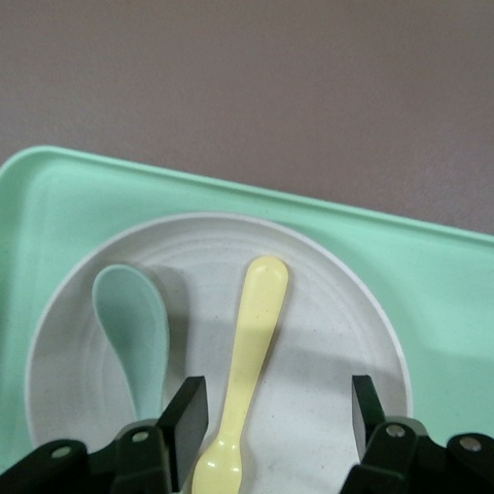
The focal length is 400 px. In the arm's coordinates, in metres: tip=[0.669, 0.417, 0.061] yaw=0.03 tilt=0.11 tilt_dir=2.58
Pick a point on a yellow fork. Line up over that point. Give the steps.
Yellow fork: at (254, 340)
Going straight down, the gripper lands at: (293, 352)
Gap right in the image ≈ -0.020 m
Gap up in the image ≈ 0.009 m
Image right, in the arm's axes = (cos(yaw), sin(yaw)) = (cos(0.03), sin(0.03)) = (1.000, 0.030)
Image up, in the arm's axes = (-sin(yaw), cos(yaw)) = (-0.030, 1.000)
Move = gap right × image right + gap up × image up = -0.020 × (1.000, 0.030) + 0.009 × (-0.030, 1.000) = (-0.020, 0.008) m
Goal = tip + move = (0.669, 0.417) + (-0.020, 0.008) = (0.649, 0.425) m
Distance to move = √((-0.020)² + 0.008²) = 0.022 m
Lined up to begin with (within 0.02 m)? 0.022 ≥ 0.02, so no
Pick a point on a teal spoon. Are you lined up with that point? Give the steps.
Teal spoon: at (132, 320)
Going straight down, the gripper lands at: (293, 352)
Gap right in the image ≈ -0.081 m
Gap up in the image ≈ 0.021 m
Image right, in the arm's axes = (cos(yaw), sin(yaw)) = (cos(0.03), sin(0.03)) = (1.000, 0.030)
Image up, in the arm's axes = (-sin(yaw), cos(yaw)) = (-0.030, 1.000)
Move = gap right × image right + gap up × image up = -0.081 × (1.000, 0.030) + 0.021 × (-0.030, 1.000) = (-0.082, 0.019) m
Goal = tip + move = (0.669, 0.417) + (-0.082, 0.019) = (0.587, 0.436) m
Distance to move = √((-0.082)² + 0.019²) = 0.084 m
Lined up (within 0.02 m)? 0.084 ≥ 0.02, so no
